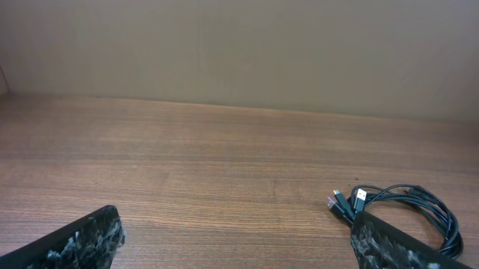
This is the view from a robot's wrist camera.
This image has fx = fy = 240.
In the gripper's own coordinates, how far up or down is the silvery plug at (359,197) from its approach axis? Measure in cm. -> The gripper should go 14.5 centimetres down.
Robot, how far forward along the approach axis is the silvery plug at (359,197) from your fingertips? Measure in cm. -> 18.3 centimetres along the approach axis.
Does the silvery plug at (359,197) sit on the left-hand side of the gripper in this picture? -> No.
